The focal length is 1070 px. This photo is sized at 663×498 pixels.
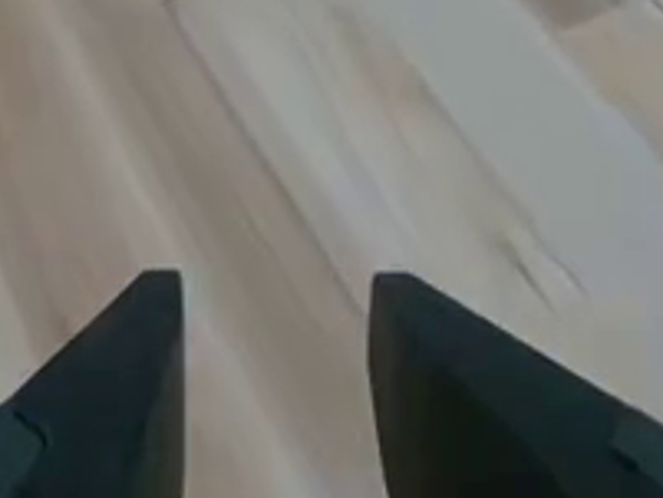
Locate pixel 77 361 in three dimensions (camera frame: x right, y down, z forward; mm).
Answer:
(-20, 9, 83)

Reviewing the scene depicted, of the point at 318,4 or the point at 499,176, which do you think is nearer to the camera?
the point at 499,176

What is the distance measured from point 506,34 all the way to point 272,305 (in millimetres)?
117

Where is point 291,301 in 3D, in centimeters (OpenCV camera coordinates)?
(-1.1, 1.3, 26.9)

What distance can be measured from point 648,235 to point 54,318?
0.501 ft

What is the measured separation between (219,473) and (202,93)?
0.362ft

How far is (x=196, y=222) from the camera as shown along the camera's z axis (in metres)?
0.279

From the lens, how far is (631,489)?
0.069 metres

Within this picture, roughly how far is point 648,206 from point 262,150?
10.2 cm

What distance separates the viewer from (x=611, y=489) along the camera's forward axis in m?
0.069

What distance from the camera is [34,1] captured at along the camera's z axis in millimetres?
314

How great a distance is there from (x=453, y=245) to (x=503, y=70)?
0.209 ft

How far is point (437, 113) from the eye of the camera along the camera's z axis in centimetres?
30.6

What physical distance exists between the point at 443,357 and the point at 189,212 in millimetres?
197

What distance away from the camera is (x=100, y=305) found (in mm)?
263

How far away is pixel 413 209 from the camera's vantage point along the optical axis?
0.288 meters

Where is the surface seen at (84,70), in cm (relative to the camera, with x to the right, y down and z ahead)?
(-7.2, -5.1, 30.2)

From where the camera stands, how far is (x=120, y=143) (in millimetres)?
289

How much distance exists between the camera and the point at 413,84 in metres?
0.311
